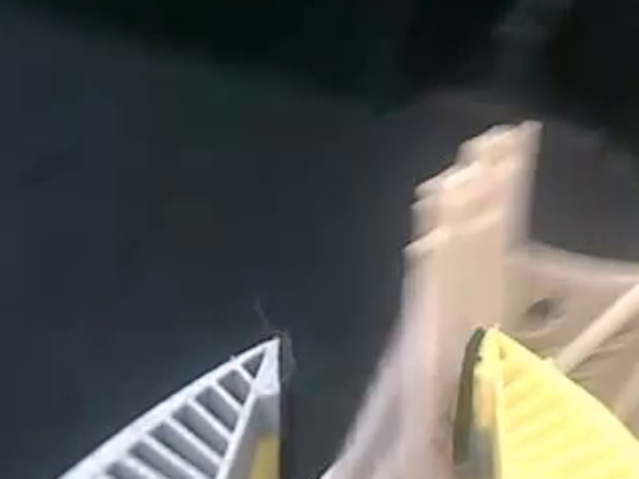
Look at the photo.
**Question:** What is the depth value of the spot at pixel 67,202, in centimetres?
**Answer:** 38.7 cm

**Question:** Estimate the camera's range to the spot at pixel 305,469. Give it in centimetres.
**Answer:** 34.3 cm

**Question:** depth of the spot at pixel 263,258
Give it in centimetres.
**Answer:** 38.7 cm

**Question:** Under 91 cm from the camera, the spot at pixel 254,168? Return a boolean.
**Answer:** True

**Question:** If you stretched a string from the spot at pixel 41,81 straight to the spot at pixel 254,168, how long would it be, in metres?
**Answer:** 0.104 m

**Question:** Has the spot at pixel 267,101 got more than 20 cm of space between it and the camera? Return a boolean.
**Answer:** True

